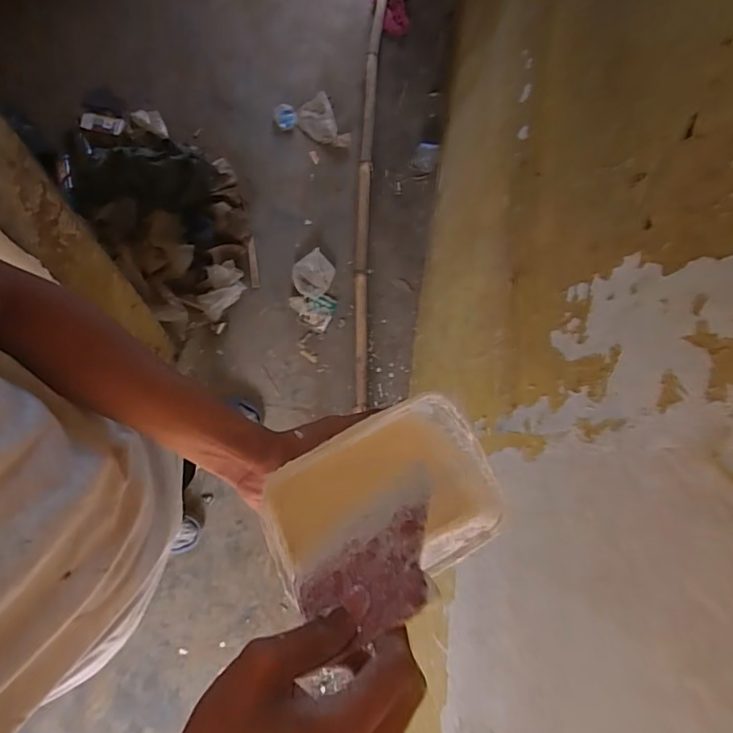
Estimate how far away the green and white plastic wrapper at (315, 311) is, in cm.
160.6
